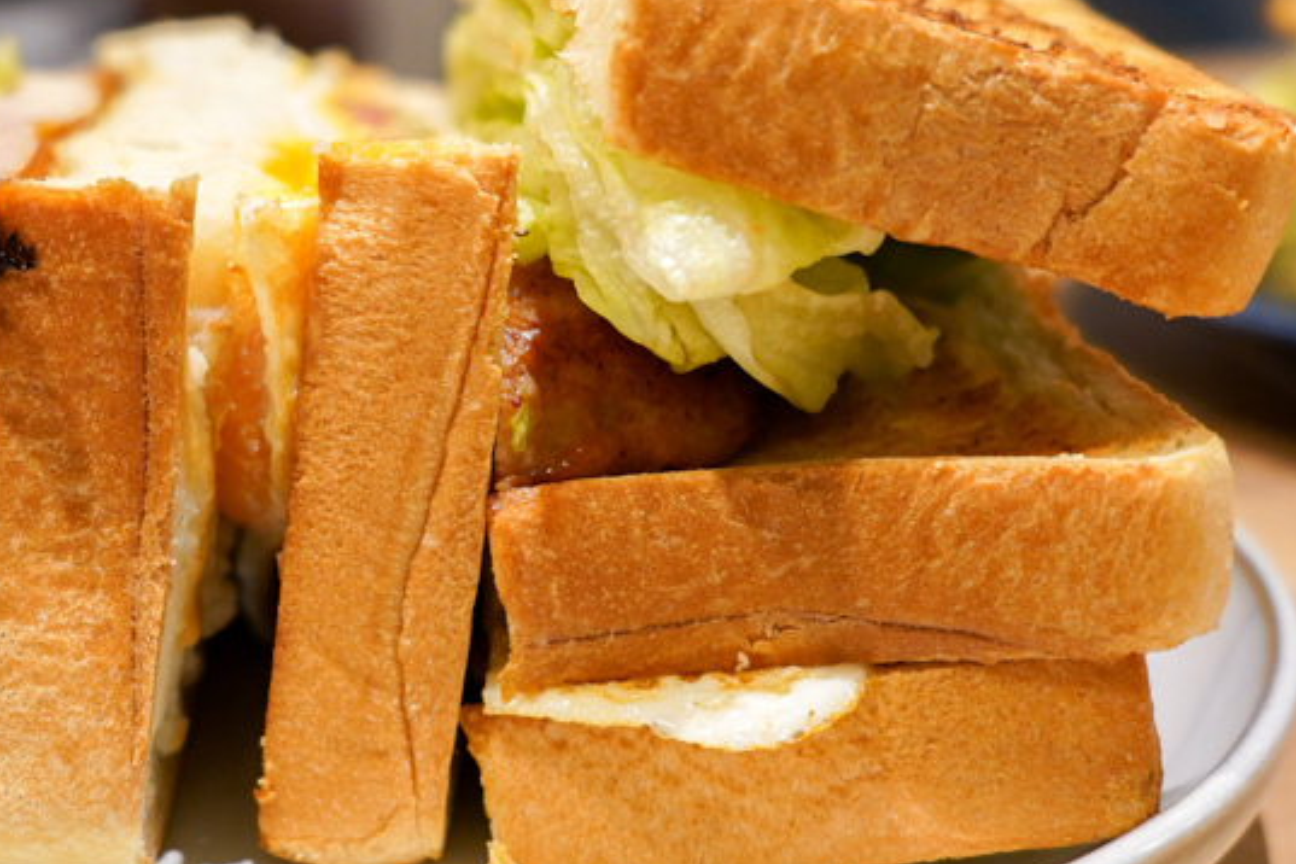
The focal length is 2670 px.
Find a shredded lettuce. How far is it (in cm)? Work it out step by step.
Location: (672, 230)
Opposite edges: (450, 56), (894, 375)
Size in the image = √((894 - 450)² + (375 - 56)²) = 547 px
Actual size ≈ 6.5 cm
Depth = focal length × actual size / size in the image = 2670 × 6.5 / 547 = 31.7 cm
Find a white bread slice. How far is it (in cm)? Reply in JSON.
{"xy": [882, 78], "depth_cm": 29.8}
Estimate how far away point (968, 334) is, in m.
0.34
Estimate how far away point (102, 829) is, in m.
0.31
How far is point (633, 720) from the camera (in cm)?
30.6
